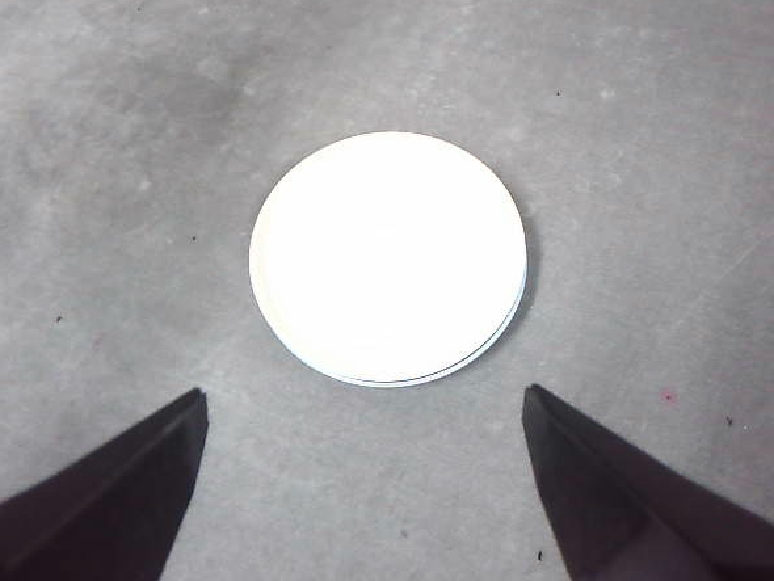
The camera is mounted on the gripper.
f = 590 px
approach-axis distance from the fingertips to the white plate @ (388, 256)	33 cm.
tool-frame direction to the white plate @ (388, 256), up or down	Down.
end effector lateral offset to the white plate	Right: 2 cm.
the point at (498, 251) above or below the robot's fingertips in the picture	Above.
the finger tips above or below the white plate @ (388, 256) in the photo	Below.
